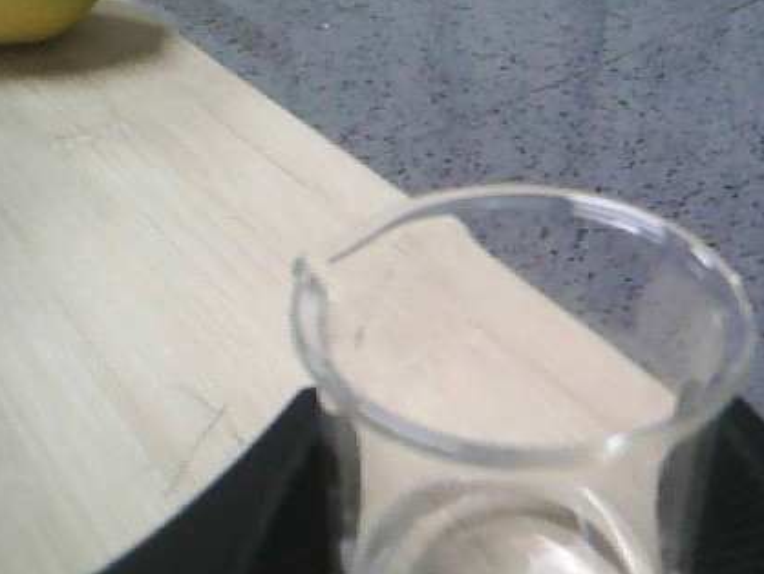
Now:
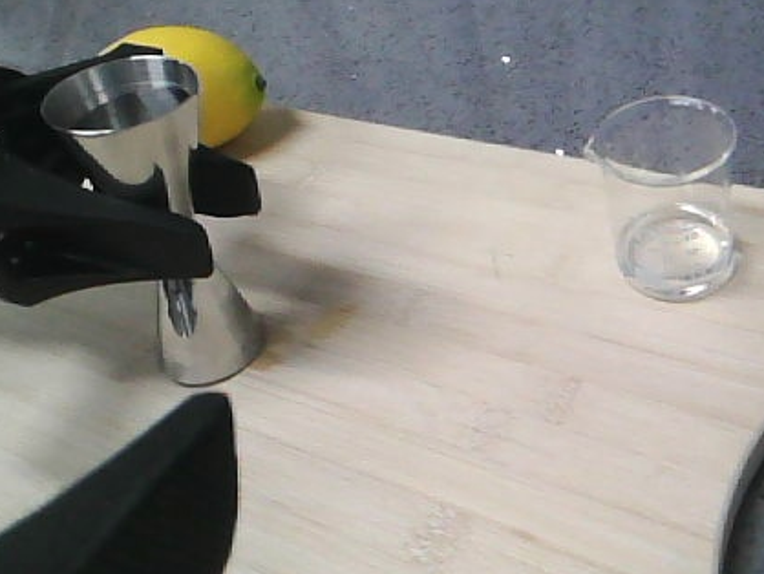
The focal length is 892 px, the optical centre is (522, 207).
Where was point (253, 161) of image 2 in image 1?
[37, 83]
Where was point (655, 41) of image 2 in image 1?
out of view
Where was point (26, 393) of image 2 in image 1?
out of view
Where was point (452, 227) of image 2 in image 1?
[199, 322]
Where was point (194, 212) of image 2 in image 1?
out of view
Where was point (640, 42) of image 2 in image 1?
out of view
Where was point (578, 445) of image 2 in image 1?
out of view
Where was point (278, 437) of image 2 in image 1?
out of view
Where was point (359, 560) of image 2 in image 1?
out of view
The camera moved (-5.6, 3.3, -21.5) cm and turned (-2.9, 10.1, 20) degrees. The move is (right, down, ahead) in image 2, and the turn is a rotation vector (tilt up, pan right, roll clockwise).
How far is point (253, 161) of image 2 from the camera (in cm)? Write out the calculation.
Same point in image 1: (37, 83)
Lens distortion: small
Corrected for the turn = (37, 83) rotated by (2.9, -10.1, -20) degrees = (-215, 245)
Disparity in x = -215 − 253 = -468 px
Pixels from centre = -215 − 522 = -737 px
Depth = (focal length × move right − pixels from centre × move ahead) ÷ disparity = (892 × (-5.6) − (-737) × (-21.5)) ÷ (-468) = (-4995.2 − 15845.5) ÷ (-468) = -20840.7 ÷ (-468) = 44.5 cm
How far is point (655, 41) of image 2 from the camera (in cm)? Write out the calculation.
Same point in image 1: out of view, so can't triangulate
Depth ≈ 51.2 cm
